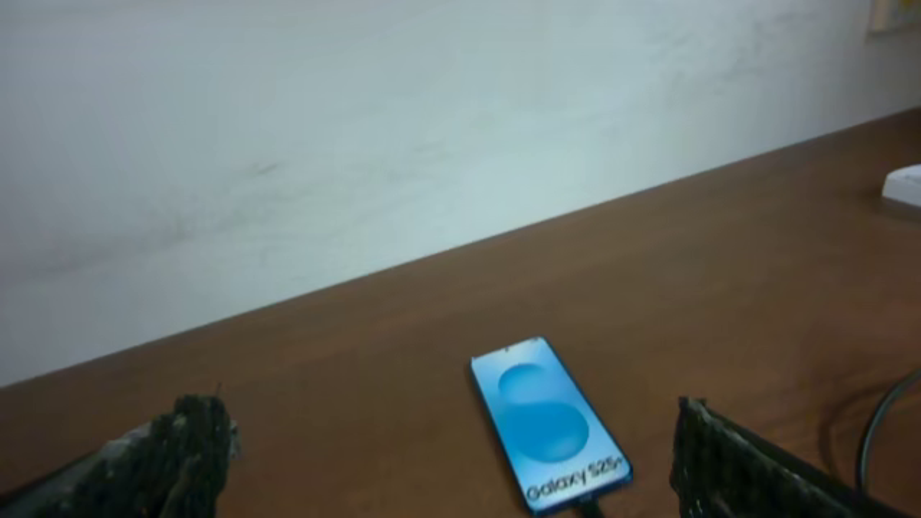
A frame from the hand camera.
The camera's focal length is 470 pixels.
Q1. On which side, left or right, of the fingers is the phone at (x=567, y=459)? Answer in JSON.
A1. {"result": "right"}

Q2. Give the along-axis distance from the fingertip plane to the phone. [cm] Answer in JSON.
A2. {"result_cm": 16}

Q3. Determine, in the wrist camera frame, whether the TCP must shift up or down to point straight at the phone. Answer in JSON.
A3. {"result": "down"}

